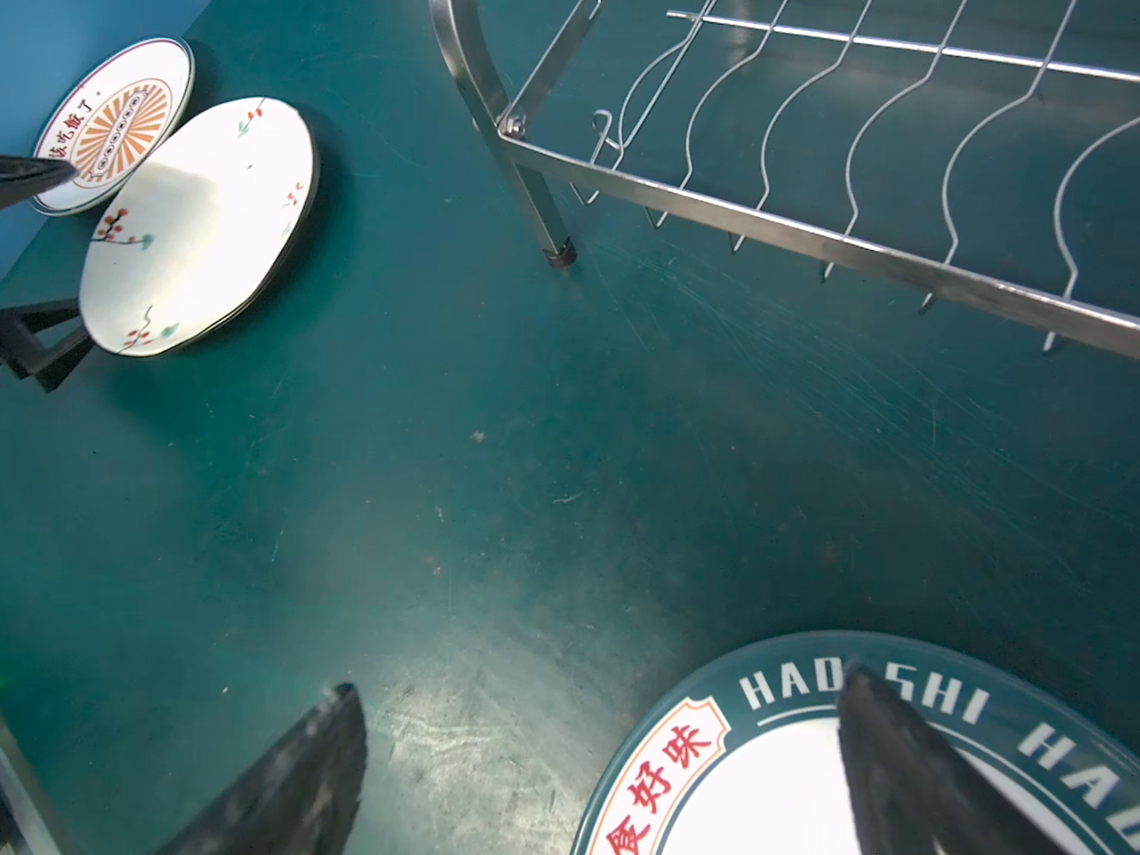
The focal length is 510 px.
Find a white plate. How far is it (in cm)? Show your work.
Location: (193, 231)
Opposite edges: (108, 350), (290, 106)
Apparent size = sqrt((290 - 108)**2 + (350 - 106)**2) = 304 px
True size ~ 20.3 cm
Distance from the camera = focal length * true size / apparent size = 510 * 20.3 / 304 = 34.1 cm
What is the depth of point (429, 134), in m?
0.344
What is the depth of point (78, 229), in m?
0.434
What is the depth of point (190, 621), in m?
0.277
